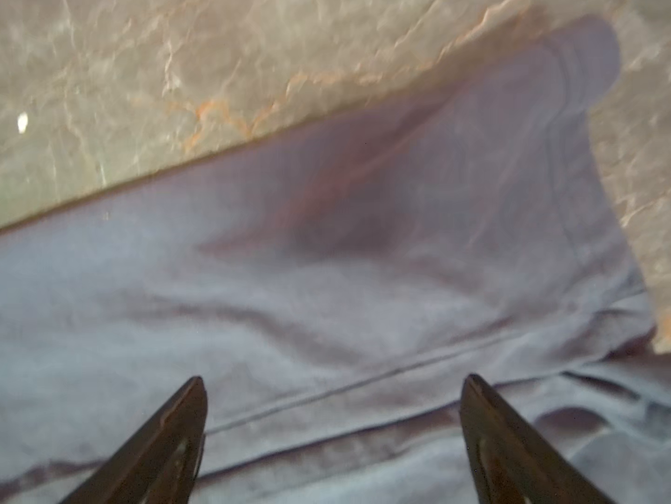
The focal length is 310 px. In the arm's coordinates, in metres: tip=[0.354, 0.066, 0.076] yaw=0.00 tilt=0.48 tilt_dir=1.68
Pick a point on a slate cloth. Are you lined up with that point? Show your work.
Slate cloth: pixel (379, 254)
Where the gripper would land: (332, 325)
Offset right in the image ≈ 0.024 m
Offset up in the image ≈ 0.033 m
Image right, in the arm's axes = (cos(yaw), sin(yaw)) = (cos(0.00), sin(0.00)) = (1.000, 0.000)
Image up, in the arm's axes = (-sin(yaw), cos(yaw)) = (0.000, 1.000)
Move = offset right * image right + offset up * image up = 0.024 * (1.000, 0.000) + 0.033 * (0.000, 1.000) = (0.024, 0.033) m
Goal = tip + move = (0.354, 0.066) + (0.024, 0.033) = (0.378, 0.099) m
Distance to move = sqrt(0.024^2 + 0.033^2) = 0.041 m
Lined up (within 0.02 m)? 0.041 >= 0.02, so no
